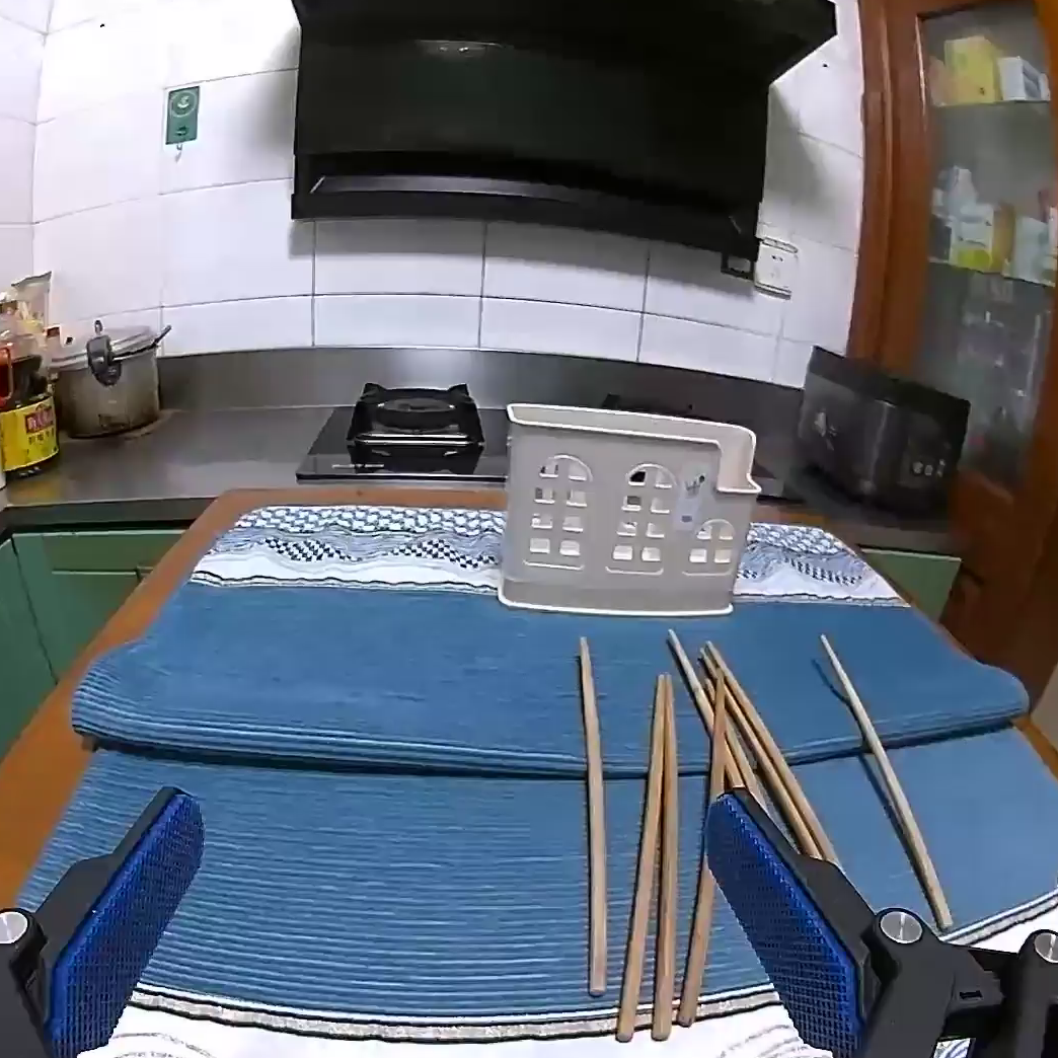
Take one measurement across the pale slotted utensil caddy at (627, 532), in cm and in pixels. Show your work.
True size ≈ 15.3 cm
Edges: (622, 613), (636, 414)
Size in pixels = √((636 - 622)² + (613 - 414)²) = 199 px
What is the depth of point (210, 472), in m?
0.813
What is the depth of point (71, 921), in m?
0.066
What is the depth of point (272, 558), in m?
0.521
